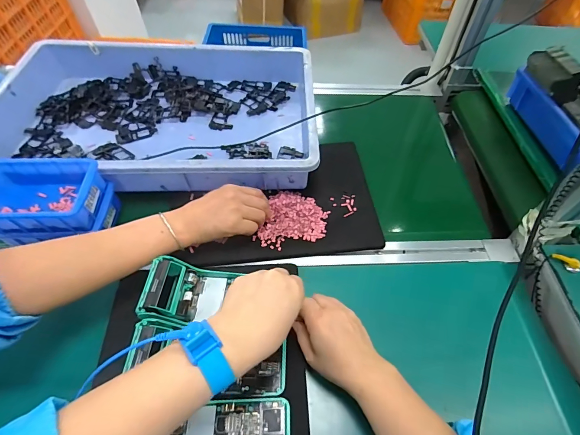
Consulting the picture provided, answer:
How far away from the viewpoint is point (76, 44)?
69.6cm

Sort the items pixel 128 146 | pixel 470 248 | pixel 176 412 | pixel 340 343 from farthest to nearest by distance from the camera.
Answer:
1. pixel 128 146
2. pixel 470 248
3. pixel 340 343
4. pixel 176 412

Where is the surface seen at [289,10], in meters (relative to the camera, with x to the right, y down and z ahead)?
(0.002, -1.331, 2.106)

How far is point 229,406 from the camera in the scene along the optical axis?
1.232 feet

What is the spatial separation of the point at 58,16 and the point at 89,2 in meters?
0.489

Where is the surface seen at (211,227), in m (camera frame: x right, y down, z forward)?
(-0.106, 0.013, 0.460)

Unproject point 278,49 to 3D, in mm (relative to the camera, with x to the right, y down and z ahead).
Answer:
(-22, -366, 717)

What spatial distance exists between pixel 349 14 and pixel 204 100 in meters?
1.841

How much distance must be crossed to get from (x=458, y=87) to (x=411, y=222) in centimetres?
47.2

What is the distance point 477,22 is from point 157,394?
77.9cm

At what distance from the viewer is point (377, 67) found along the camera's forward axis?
1.792 m

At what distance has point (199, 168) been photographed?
1.679ft

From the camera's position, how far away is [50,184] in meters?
0.511

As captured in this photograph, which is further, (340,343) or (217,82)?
(217,82)

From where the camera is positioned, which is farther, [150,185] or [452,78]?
[452,78]

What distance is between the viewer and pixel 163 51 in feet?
2.326

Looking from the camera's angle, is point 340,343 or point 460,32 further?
point 460,32

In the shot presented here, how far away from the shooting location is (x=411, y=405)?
0.336 metres

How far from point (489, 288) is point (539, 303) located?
9.6 cm

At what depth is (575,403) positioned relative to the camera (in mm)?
387

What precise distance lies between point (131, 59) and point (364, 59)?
1465 mm

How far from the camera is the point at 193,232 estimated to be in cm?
45.8

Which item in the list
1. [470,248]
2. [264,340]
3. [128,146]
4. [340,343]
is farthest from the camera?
[128,146]
